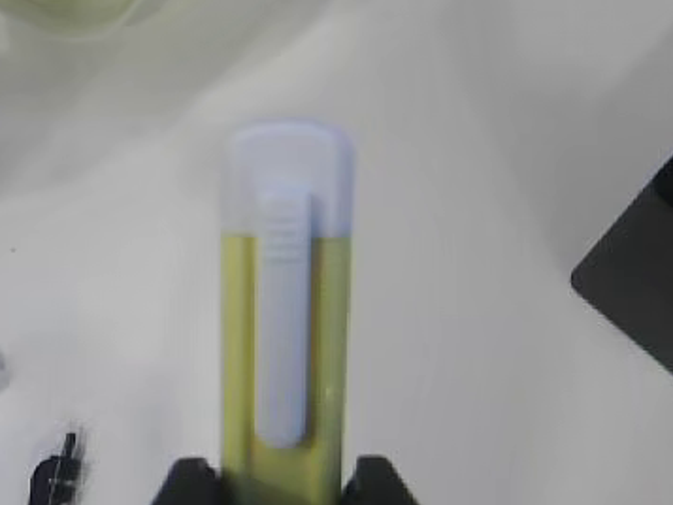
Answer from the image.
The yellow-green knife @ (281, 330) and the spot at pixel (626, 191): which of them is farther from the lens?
the spot at pixel (626, 191)
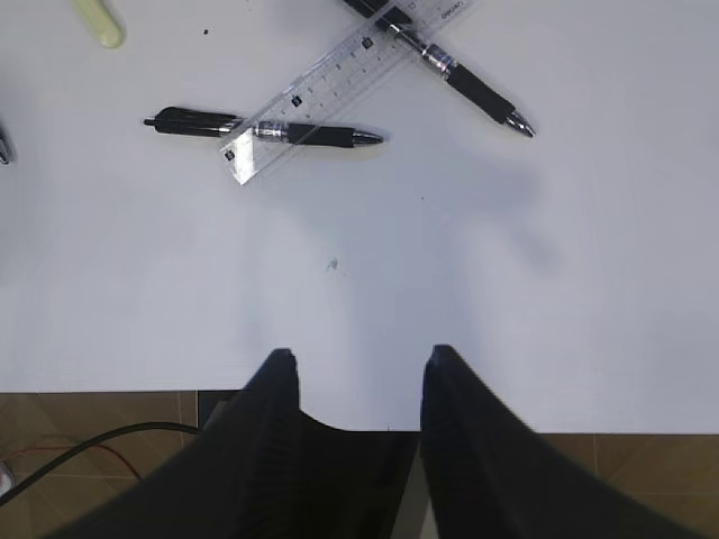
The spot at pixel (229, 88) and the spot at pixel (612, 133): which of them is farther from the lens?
the spot at pixel (229, 88)
